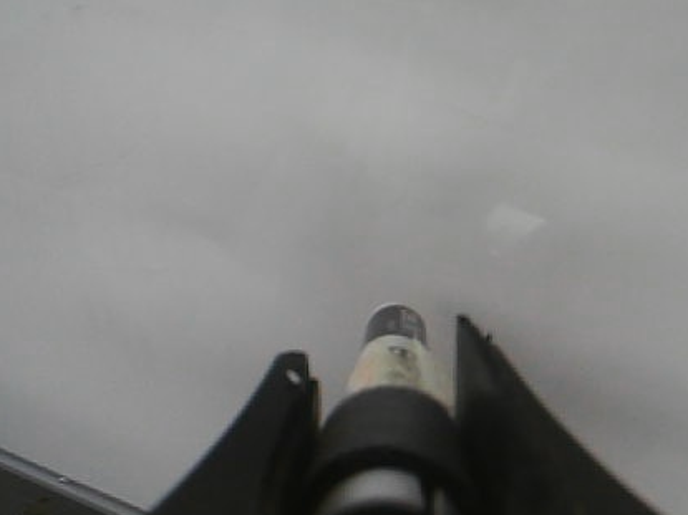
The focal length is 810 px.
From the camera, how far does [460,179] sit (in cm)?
25.2

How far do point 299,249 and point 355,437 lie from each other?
0.210m

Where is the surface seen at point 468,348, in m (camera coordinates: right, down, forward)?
(0.018, 0.013, 0.117)

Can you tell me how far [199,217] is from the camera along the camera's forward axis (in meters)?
0.308

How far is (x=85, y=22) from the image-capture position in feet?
0.903

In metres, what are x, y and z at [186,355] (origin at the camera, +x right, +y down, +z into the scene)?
(-0.068, 0.042, 0.362)

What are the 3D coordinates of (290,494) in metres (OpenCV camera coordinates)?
(-0.005, 0.023, 0.083)

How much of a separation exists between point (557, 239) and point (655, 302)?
35 millimetres

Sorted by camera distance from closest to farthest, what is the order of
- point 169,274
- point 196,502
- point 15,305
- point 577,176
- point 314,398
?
point 196,502 < point 314,398 < point 577,176 < point 169,274 < point 15,305

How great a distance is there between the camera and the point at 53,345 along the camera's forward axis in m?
0.400

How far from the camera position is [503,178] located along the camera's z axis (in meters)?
0.245

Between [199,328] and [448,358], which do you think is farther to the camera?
[199,328]

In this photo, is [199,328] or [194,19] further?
[199,328]

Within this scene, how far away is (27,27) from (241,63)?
0.084m

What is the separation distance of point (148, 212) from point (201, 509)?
25.2cm

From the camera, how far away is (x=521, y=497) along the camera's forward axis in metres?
0.082

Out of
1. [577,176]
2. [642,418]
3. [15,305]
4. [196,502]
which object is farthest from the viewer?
[15,305]

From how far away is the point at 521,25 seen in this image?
0.216 meters

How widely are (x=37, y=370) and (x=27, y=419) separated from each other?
5.0cm

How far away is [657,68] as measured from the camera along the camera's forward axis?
0.208m

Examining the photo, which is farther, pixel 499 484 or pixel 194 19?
pixel 194 19

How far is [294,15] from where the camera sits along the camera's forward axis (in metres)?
0.242

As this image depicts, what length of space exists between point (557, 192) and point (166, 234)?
0.509 feet
